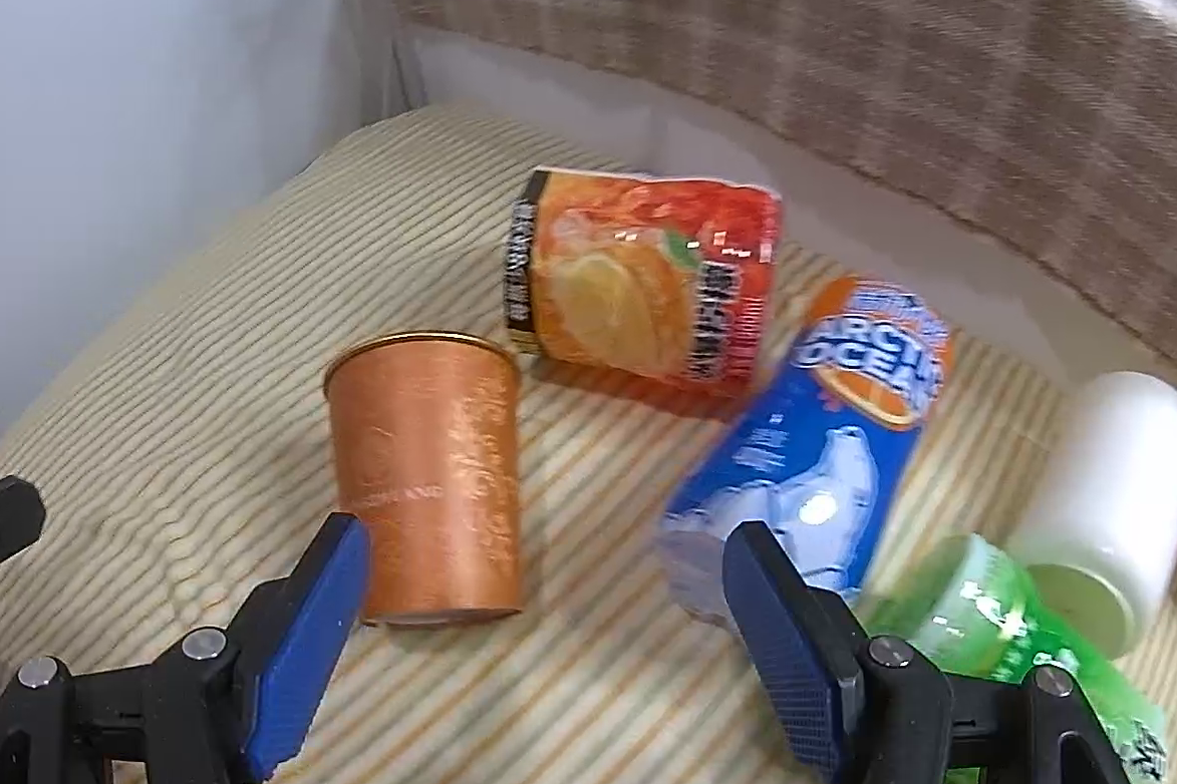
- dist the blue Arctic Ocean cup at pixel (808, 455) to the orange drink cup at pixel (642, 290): 78 mm
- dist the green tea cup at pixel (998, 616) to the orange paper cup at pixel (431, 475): 164 mm
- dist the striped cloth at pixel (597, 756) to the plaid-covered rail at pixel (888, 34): 284 mm
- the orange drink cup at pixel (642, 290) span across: 93 mm
